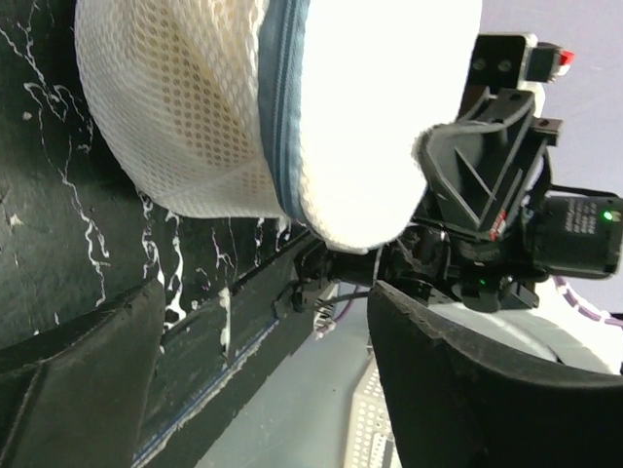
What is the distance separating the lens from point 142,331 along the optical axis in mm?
119

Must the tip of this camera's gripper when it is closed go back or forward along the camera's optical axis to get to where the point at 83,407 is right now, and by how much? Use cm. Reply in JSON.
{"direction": "back", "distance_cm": 6.7}

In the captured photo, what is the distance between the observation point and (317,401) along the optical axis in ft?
1.941

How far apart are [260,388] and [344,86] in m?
0.336

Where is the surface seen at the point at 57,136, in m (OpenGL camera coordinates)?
(-0.111, 0.043, -0.174)

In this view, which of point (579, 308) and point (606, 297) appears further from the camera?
point (606, 297)

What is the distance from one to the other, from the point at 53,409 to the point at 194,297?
21.9 centimetres

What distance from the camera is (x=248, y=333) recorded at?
371 mm

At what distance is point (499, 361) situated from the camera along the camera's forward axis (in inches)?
3.14

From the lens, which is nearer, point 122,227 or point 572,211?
point 122,227

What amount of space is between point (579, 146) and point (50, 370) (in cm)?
72.0

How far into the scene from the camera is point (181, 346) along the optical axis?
28.4 cm

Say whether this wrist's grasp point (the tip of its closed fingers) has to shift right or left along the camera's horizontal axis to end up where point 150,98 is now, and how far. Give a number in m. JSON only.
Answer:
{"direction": "left", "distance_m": 0.043}

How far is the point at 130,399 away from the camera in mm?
109

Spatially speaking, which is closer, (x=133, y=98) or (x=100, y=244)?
(x=133, y=98)

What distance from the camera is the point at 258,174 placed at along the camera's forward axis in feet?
0.526

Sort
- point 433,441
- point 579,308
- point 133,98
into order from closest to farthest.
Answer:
point 433,441 < point 133,98 < point 579,308

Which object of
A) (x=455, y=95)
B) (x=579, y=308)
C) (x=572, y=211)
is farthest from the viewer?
(x=579, y=308)

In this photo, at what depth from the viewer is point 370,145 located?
17.4 cm

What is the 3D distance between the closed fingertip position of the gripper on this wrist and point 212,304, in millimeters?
176

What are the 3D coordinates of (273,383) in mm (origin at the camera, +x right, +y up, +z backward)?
(-41, -155, -434)

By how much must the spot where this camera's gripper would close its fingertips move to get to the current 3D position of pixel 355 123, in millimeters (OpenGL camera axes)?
(33, 60, -11)

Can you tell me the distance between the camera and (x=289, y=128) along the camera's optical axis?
12.8 centimetres

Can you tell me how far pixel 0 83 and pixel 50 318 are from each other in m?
0.103

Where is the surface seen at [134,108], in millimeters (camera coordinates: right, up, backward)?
(-68, 48, -157)

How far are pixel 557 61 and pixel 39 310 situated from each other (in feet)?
1.186

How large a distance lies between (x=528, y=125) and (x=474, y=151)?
53 mm
